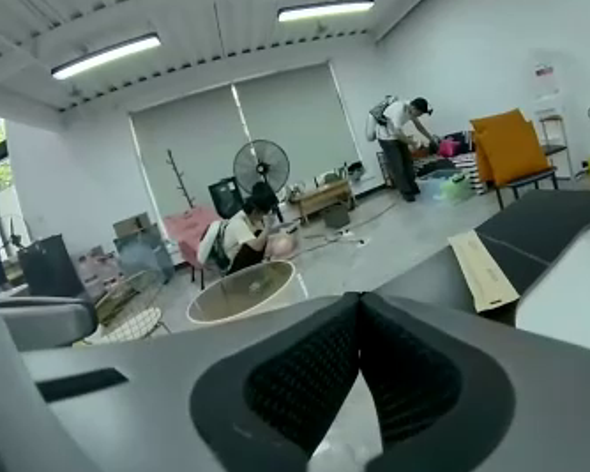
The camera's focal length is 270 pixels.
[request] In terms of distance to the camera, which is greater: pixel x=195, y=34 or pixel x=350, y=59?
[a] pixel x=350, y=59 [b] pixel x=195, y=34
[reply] a
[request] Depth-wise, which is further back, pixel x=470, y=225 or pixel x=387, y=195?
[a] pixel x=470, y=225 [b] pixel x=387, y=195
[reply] b
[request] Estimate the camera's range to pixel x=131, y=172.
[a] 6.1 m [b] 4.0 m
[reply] b
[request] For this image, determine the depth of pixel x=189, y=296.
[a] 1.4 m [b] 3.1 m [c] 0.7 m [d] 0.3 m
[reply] b
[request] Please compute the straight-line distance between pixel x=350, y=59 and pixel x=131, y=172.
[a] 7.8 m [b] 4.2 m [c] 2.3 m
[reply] b
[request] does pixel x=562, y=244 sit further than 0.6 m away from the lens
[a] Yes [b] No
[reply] b
